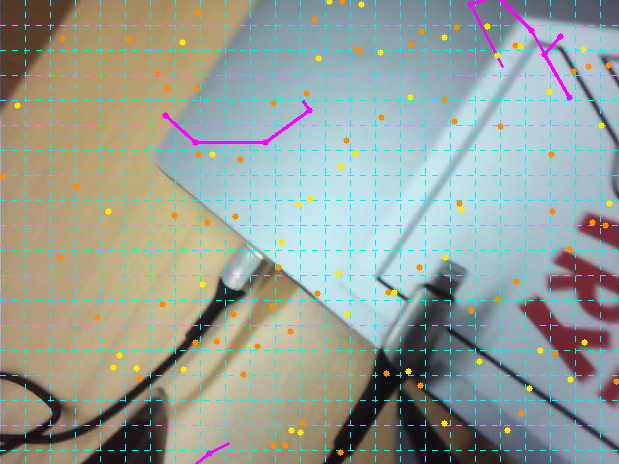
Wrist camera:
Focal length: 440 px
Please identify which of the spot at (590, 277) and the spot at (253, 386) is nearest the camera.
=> The spot at (590, 277).
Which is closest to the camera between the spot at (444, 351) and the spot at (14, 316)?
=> The spot at (444, 351).
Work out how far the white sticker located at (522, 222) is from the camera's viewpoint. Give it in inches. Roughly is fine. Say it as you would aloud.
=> Four inches.
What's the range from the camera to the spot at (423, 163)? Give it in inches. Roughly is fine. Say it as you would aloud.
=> Five inches.
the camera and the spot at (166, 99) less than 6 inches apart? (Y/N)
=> N.
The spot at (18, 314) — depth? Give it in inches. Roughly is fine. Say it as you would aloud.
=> Eleven inches.
